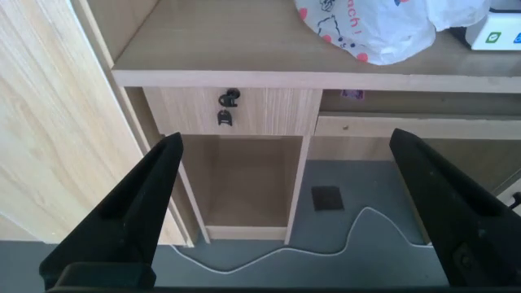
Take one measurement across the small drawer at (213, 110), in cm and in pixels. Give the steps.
Physical span ≈ 26.7 cm
Opposite edges: (151, 110), (317, 112)
Span in the image = √((317 − 151)² + (112 − 110)²) = 166 px
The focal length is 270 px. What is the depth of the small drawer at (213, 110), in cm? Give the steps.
Distance from the camera = focal length × physical span ÷ span in the image = 270 × 26.7 ÷ 166 = 43.4 cm
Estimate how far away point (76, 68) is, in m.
0.36
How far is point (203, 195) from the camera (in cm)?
72.5
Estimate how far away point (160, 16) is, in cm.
46.1
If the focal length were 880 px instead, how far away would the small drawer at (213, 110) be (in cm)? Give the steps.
Distance from the camera = focal length × physical span ÷ span in the image = 880 × 26.7 ÷ 166 = 141.5 cm
